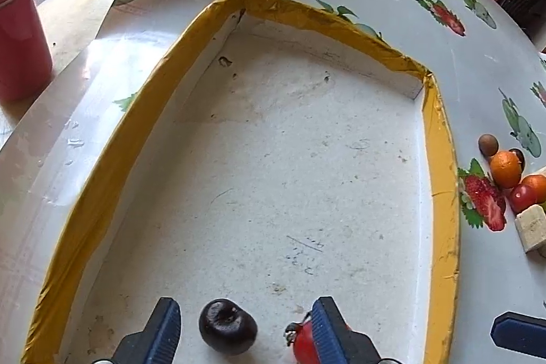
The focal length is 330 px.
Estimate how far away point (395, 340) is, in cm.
16.8
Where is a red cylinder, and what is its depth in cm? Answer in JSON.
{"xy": [3, 27], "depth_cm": 17.5}
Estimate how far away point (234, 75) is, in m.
0.233
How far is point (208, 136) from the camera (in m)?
0.207
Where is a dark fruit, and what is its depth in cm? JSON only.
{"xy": [227, 327], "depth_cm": 14.1}
